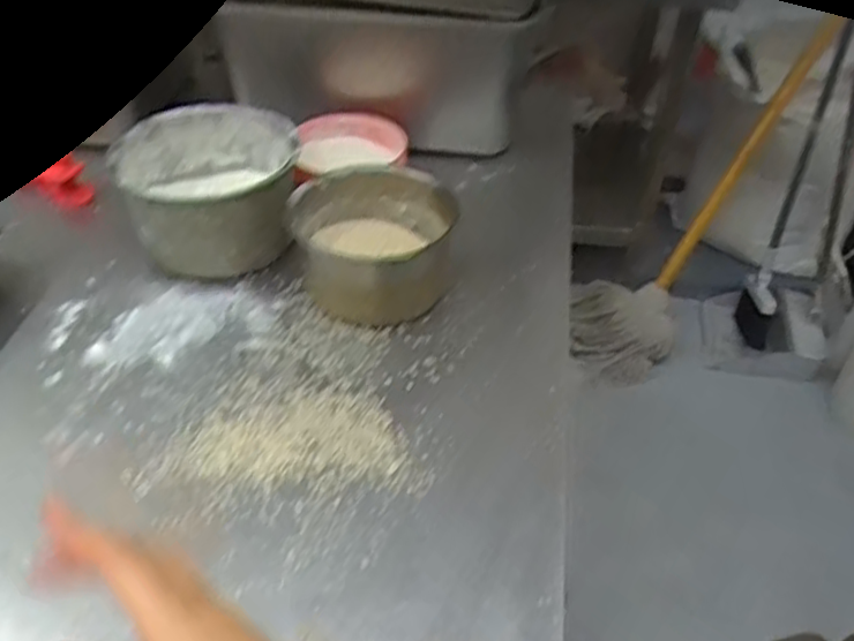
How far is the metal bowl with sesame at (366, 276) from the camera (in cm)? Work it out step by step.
Edge pixels: (286, 215), (460, 215)
Actual size ≈ 14.2 cm
Apparent size = 460 - 286 = 174 px
Focal length ≈ 780 px
Distance from the camera = focal length × actual size / apparent size = 780 × 14.2 / 174 = 63.7 cm
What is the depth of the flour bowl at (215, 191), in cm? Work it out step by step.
Edge pixels: (106, 156), (298, 156)
Actual size ≈ 16.8 cm
Apparent size = 298 - 106 = 192 px
Distance from the camera = focal length × actual size / apparent size = 780 × 16.8 / 192 = 68.2 cm
